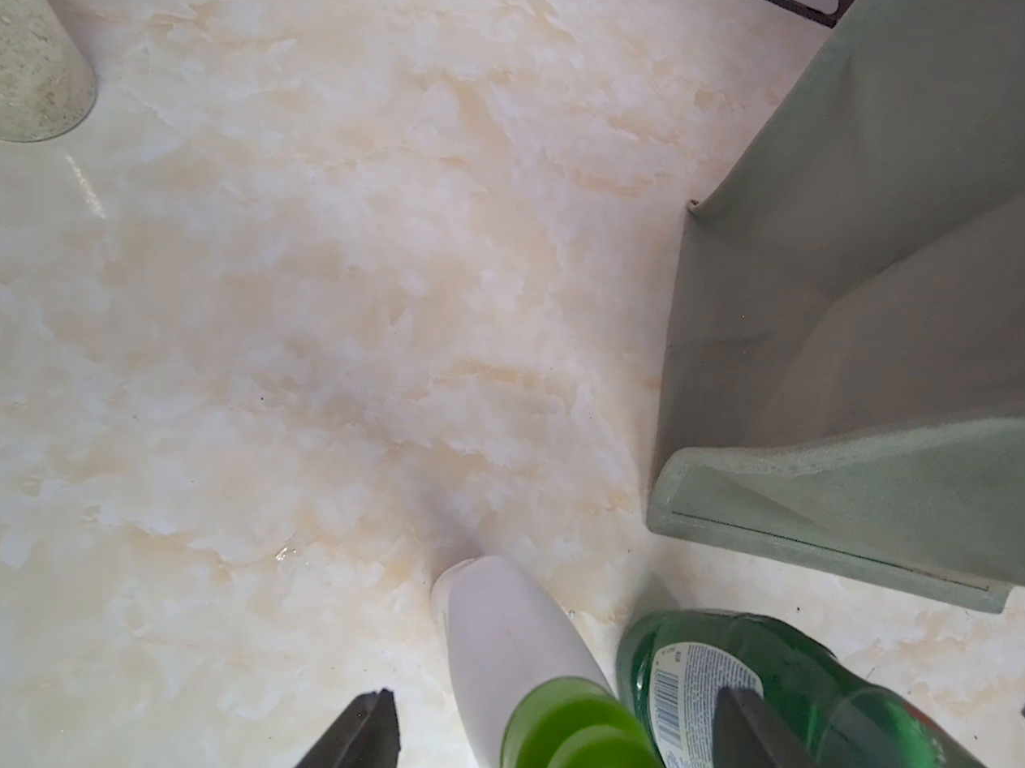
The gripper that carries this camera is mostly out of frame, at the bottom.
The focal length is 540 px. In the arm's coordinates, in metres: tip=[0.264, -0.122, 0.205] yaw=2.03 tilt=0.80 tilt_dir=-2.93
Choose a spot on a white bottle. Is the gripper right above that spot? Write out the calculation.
White bottle: pixel (568, 757)
Going straight down, the gripper lands at: (543, 719)
Gap right in the picture ≈ 0.003 m
Gap up in the picture ≈ -0.005 m
Picture right, in the arm's axes = (cos(yaw), sin(yaw)) = (cos(2.03), sin(2.03)) = (-0.443, 0.896)
Picture up, in the arm's axes = (-sin(yaw), cos(yaw)) = (-0.896, -0.443)
Move = gap right * picture right + gap up * picture up = 0.003 * (-0.443, 0.896) + (-0.005) * (-0.896, -0.443) = (0.003, 0.005) m
Goal = tip + move = (0.264, -0.122) + (0.003, 0.005) = (0.267, -0.117) m
Length of the move = sqrt(0.003^2 + 0.005^2) = 0.006 m
Lined up (within 0.02 m)? 0.006 < 0.02, so yes
